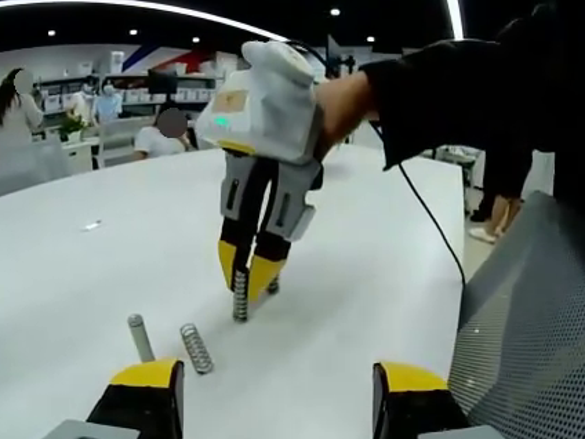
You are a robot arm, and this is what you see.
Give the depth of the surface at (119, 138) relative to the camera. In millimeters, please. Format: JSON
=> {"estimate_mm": 2616}
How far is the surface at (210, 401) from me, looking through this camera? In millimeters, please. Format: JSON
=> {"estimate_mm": 178}
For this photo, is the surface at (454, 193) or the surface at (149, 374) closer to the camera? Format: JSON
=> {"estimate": "surface at (149, 374)"}
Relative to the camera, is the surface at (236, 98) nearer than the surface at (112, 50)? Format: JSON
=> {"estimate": true}
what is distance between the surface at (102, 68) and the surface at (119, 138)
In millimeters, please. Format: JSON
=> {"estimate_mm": 2899}
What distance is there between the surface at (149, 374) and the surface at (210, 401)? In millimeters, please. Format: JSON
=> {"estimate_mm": 120}
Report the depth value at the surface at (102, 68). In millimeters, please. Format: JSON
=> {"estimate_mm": 4008}
